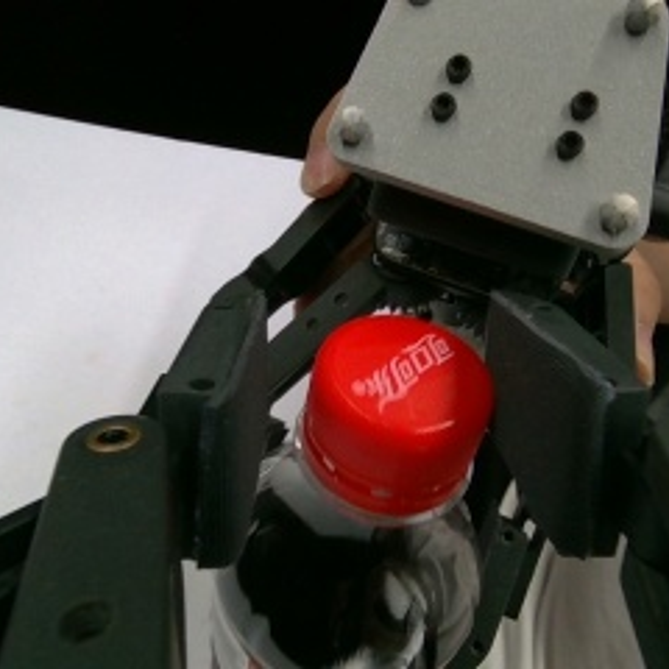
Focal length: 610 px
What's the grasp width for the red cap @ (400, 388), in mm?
approx. 30 mm
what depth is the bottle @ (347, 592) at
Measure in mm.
approx. 113 mm
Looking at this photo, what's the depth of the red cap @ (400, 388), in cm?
approx. 10.2 cm
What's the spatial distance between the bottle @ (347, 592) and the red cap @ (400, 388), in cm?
approx. 4.2 cm
